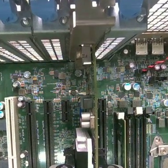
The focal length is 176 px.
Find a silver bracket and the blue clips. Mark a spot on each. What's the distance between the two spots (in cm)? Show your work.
Silver bracket: at (88, 21), depth ≈ 8.7 cm
Blue clips: at (42, 3), depth ≈ 8.0 cm
Gap in the image plane ≈ 2.2 cm
Depth gap = 8.7 − 8.0 = 0.7 cm
Straight-line distance = √(gap in the image plane² + depth gap²) = √(2.2² + 0.7²) = 2.3 cm
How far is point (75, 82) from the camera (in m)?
0.20
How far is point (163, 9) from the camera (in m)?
0.12
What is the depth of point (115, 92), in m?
0.20
